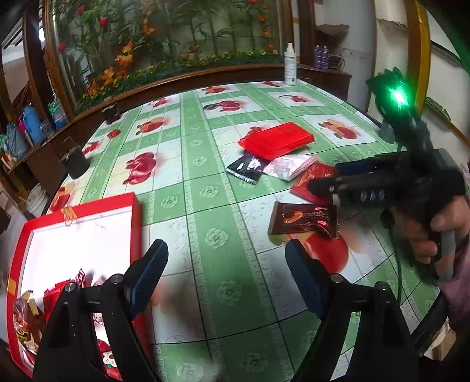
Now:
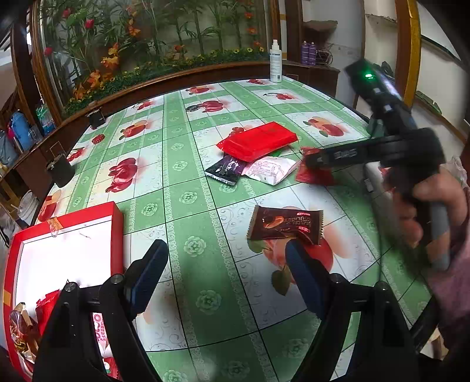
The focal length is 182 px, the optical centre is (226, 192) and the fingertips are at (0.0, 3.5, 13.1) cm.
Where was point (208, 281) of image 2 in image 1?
[229, 272]
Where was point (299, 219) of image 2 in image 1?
[317, 213]
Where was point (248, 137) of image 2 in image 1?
[268, 137]
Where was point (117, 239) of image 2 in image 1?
[136, 229]
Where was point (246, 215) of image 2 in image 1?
[266, 209]
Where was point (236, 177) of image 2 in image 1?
[256, 174]
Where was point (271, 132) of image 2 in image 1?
[289, 133]
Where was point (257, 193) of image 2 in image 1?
[276, 189]
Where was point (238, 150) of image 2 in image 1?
[260, 149]
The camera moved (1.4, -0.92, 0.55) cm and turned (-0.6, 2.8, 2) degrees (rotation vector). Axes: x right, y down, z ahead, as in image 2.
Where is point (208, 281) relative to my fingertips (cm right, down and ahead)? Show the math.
Same point in image 1: (229, 272)
Lens distortion: too large to triangulate
Depth: about 15.0 cm
Right of the camera: about -1.6 cm
Down from the camera: about 8.1 cm
Offset = (right, down, depth) - fingertips = (-1.6, 8.1, 15.0) - (0.0, 3.5, 13.1) = (-1.6, 4.6, 1.9) cm
Would the fingertips close on that exact spot? no
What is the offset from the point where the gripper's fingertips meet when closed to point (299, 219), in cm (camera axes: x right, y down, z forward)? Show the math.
Same point in image 1: (317, 213)
Lens distortion: small
Without the rotation = (317, 213) rotated by (0.6, -2.8, -2) degrees = (307, 208)
Shift in y = 208 - 219 = -11 px
Pixels from centre = 208 - 192 = 16 px
Depth = (focal length * move down - pixels from centre * move ahead) / shift = (182 * (-0.92) - 16 * 0.55) / (-11) = (-167.44 - 8.8) / (-11) = -176.24 / (-11) = 16.0 cm
Right of the camera: about 6.9 cm
Down from the camera: about 2.5 cm
Offset = (right, down, depth) - fingertips = (6.9, 2.5, 16.0) - (0.0, 3.5, 13.1) = (6.9, -1.0, 2.9) cm
Would the fingertips close on that exact spot? no
